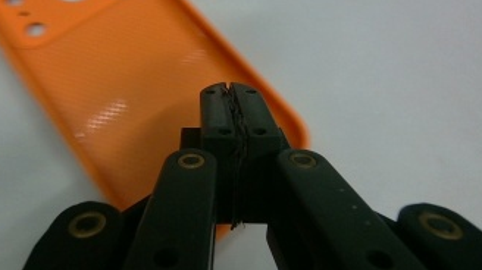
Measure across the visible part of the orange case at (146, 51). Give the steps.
Actual size: about 7.6 cm
Endpoints: (52, 118), (199, 15)
Size in pixels = sqrt((199 - 52)^2 + (118 - 15)^2) = 179 px
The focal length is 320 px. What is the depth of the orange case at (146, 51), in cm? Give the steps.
Distance = focal length * actual size / size in pixels = 320 * 7.6 / 179 = 13.6 cm
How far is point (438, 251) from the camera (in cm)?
4.9
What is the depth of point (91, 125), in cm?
12.7
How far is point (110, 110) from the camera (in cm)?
13.0
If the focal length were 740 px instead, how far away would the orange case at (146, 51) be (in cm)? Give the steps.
Distance = focal length * actual size / size in pixels = 740 * 7.6 / 179 = 31.4 cm
